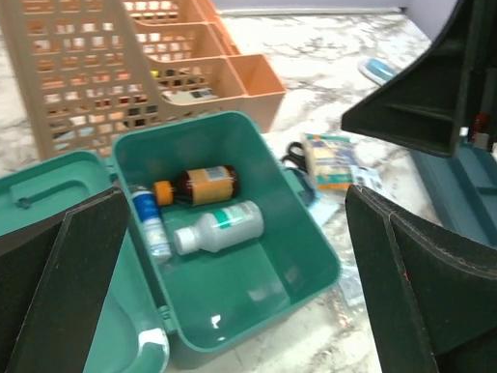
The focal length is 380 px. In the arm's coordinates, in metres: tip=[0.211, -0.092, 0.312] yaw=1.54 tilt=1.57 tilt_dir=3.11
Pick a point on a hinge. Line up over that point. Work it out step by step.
Hinge: pixel (168, 323)
Spot straight below the gripper: (171, 354)
Offset right in the image ≈ -0.013 m
Offset up in the image ≈ -0.002 m
Image right, in the arm's axes = (cos(yaw), sin(yaw)) = (cos(1.54), sin(1.54)) = (0.031, 1.000)
Image up, in the arm's axes = (-sin(yaw), cos(yaw)) = (-1.000, 0.031)
Move = offset right * image right + offset up * image up = -0.013 * (0.031, 1.000) + (-0.002) * (-1.000, 0.031) = (0.002, -0.013) m
Target = tip + move = (0.211, -0.092) + (0.002, -0.013) = (0.213, -0.105) m
Distance to move = sqrt(0.002^2 + (-0.013)^2) = 0.013 m
Already lined up (within 0.02 m)? 0.013 < 0.02, so yes
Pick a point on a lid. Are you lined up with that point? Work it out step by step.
Lid: pixel (129, 342)
Spot straight below the gripper: (171, 354)
Offset right in the image ≈ -0.039 m
Offset up in the image ≈ -0.011 m (as if seen from straight overhead; perspective puts the point's pixel above the landing spot)
Image right, in the arm's axes = (cos(yaw), sin(yaw)) = (cos(1.54), sin(1.54)) = (0.031, 1.000)
Image up, in the arm's axes = (-sin(yaw), cos(yaw)) = (-1.000, 0.031)
Move = offset right * image right + offset up * image up = -0.039 * (0.031, 1.000) + (-0.011) * (-1.000, 0.031) = (0.010, -0.039) m
Target = tip + move = (0.211, -0.092) + (0.010, -0.039) = (0.221, -0.131) m
Distance to move = sqrt(0.010^2 + (-0.039)^2) = 0.040 m
Lined up (within 0.02 m)? 0.040 >= 0.02, so no
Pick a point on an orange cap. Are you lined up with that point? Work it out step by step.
Orange cap: pixel (164, 192)
Spot straight below the gripper: (171, 354)
Offset right in the image ≈ -0.031 m
Offset up in the image ≈ 0.162 m
Image right, in the arm's axes = (cos(yaw), sin(yaw)) = (cos(1.54), sin(1.54)) = (0.031, 1.000)
Image up, in the arm's axes = (-sin(yaw), cos(yaw)) = (-1.000, 0.031)
Move = offset right * image right + offset up * image up = -0.031 * (0.031, 1.000) + 0.162 * (-1.000, 0.031) = (-0.163, -0.026) m
Target = tip + move = (0.211, -0.092) + (-0.163, -0.026) = (0.048, -0.118) m
Distance to move = sqrt((-0.163)^2 + (-0.026)^2) = 0.165 m
Lined up (within 0.02 m)? 0.165 >= 0.02, so no
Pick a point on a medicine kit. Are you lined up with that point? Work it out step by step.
Medicine kit: pixel (185, 308)
Spot straight below the gripper: (171, 354)
Offset right in the image ≈ 0.010 m
Offset up in the image ≈ 0.045 m
Image right, in the arm's axes = (cos(yaw), sin(yaw)) = (cos(1.54), sin(1.54)) = (0.031, 1.000)
Image up, in the arm's axes = (-sin(yaw), cos(yaw)) = (-1.000, 0.031)
Move = offset right * image right + offset up * image up = 0.010 * (0.031, 1.000) + 0.045 * (-1.000, 0.031) = (-0.045, 0.011) m
Target = tip + move = (0.211, -0.092) + (-0.045, 0.011) = (0.166, -0.081) m
Distance to move = sqrt((-0.045)^2 + 0.011^2) = 0.046 m
Lined up (within 0.02 m)? 0.046 >= 0.02, so no
